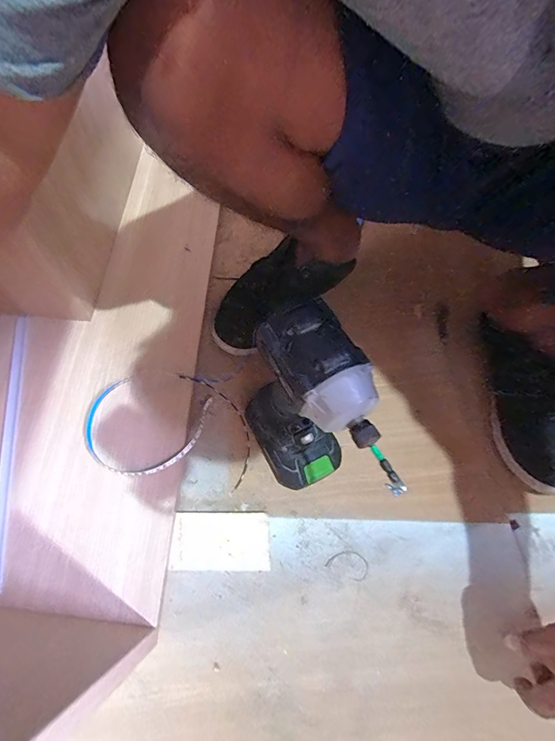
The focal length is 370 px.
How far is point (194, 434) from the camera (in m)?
0.445
